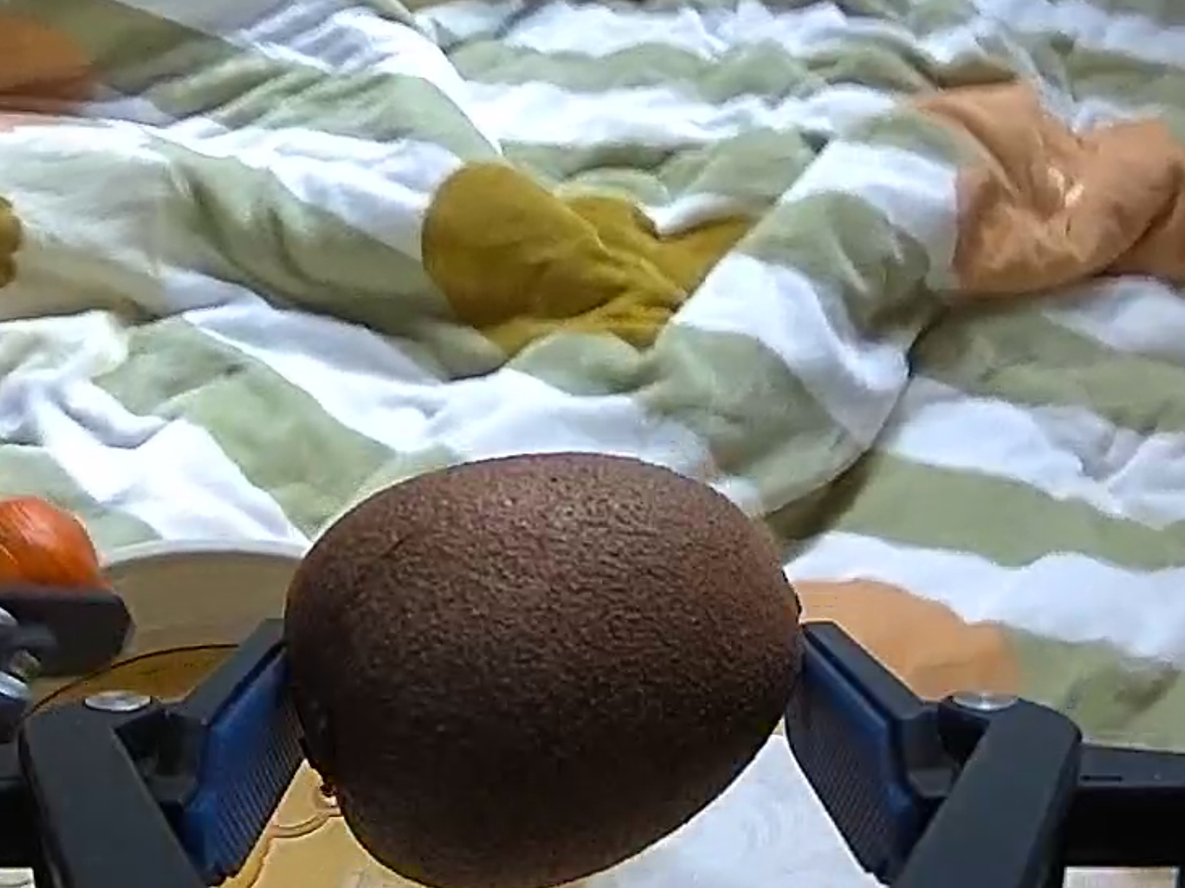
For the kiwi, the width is 5cm.
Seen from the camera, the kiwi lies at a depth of 11cm.
